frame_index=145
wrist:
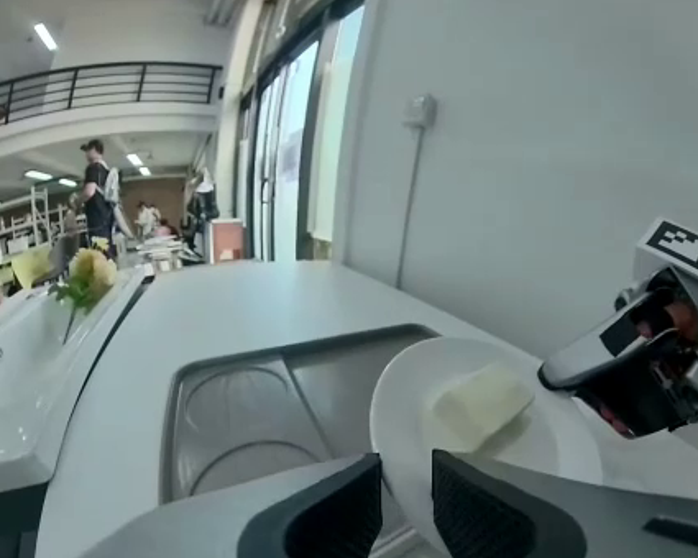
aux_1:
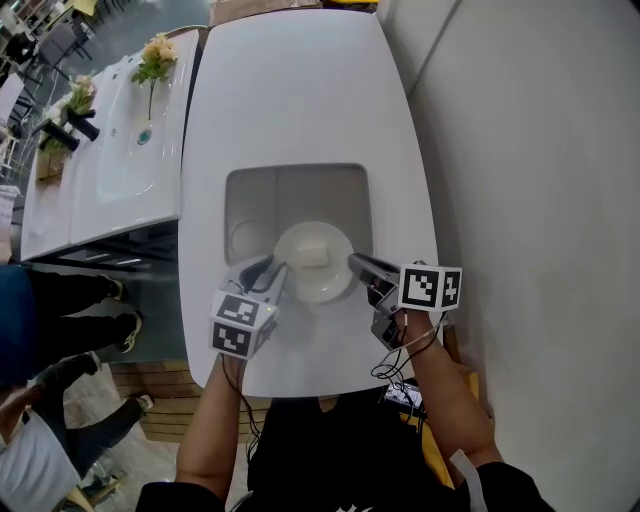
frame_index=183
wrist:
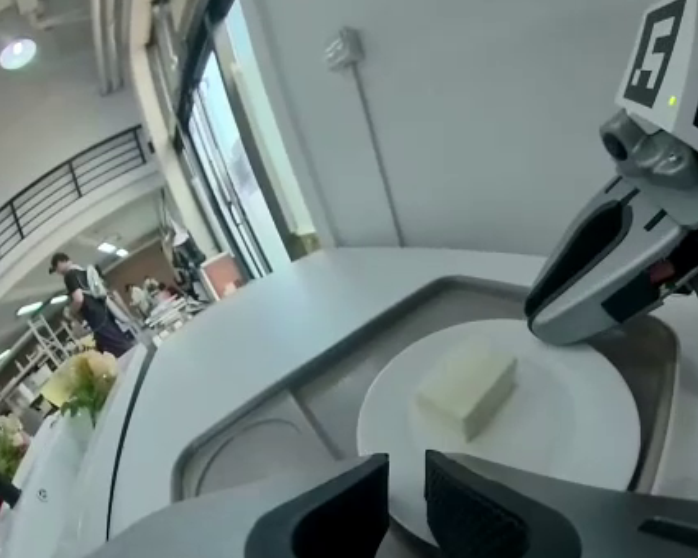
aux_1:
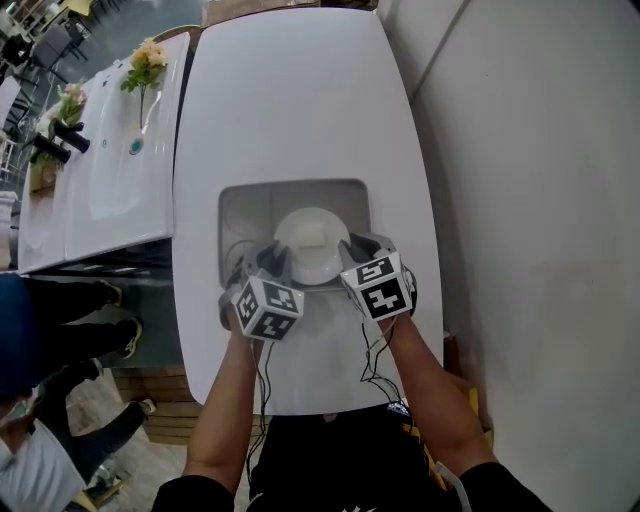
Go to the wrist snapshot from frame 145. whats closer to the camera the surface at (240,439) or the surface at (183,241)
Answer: The surface at (240,439).
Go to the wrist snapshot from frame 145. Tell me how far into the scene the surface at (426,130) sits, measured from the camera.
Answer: Approx. 25.9 inches.
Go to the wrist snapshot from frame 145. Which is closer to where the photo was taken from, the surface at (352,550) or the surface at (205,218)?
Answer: The surface at (352,550).
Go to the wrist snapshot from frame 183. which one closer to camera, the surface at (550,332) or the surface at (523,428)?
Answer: The surface at (523,428).
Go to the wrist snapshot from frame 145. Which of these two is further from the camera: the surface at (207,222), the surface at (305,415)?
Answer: The surface at (207,222).
